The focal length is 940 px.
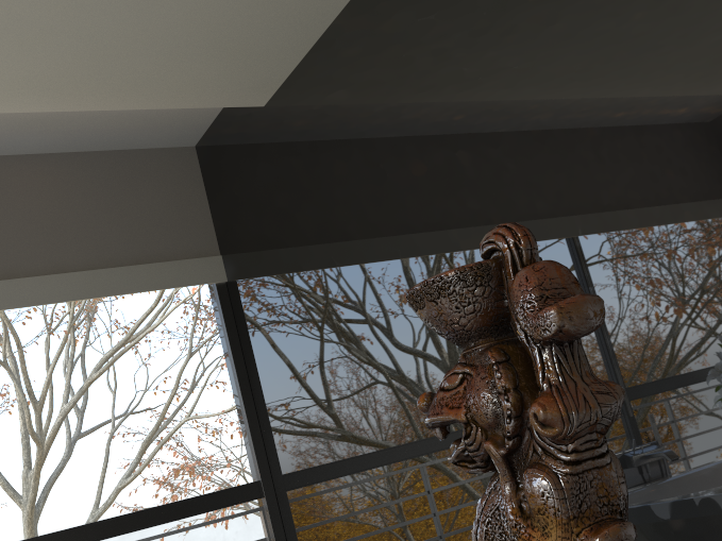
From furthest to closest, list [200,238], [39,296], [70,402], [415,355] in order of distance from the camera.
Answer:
[70,402] > [200,238] > [39,296] > [415,355]

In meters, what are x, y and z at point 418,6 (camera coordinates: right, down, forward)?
(0.21, -0.95, 3.40)

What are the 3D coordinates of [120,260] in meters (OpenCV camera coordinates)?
(-1.27, -0.05, 5.02)

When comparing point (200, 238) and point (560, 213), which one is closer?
point (560, 213)

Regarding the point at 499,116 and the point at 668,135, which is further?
the point at 499,116

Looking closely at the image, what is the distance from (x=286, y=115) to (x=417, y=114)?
1.08 m

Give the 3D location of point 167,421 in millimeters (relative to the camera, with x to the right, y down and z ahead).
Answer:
(-3719, 2906, 18210)

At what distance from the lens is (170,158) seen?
5.34 metres

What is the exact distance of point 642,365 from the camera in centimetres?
266

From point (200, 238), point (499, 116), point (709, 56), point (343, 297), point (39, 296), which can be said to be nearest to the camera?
point (709, 56)

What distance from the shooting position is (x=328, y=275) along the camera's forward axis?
13.9 ft

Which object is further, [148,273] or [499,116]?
[148,273]

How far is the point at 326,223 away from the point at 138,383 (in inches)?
129

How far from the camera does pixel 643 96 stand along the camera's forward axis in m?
2.55

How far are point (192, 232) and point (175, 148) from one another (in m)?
0.50

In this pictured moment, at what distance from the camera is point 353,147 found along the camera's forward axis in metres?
3.91

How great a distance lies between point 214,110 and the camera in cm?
502

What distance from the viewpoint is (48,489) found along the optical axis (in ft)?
57.0

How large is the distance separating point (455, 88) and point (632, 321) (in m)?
1.07

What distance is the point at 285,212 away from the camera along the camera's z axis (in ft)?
14.8

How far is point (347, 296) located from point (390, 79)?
0.99m

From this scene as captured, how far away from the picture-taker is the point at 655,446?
8.71ft

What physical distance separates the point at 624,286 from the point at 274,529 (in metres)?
2.89
